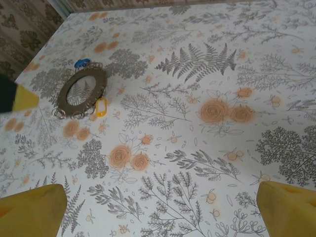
What's the forward offset of the orange-yellow key located at [100, 107] from the fingertips along the tool axis? I need it in m. Just the number.
0.306
Side offset from my fingertips to the orange-yellow key located at [100, 107]? I need it in m.
left: 0.122
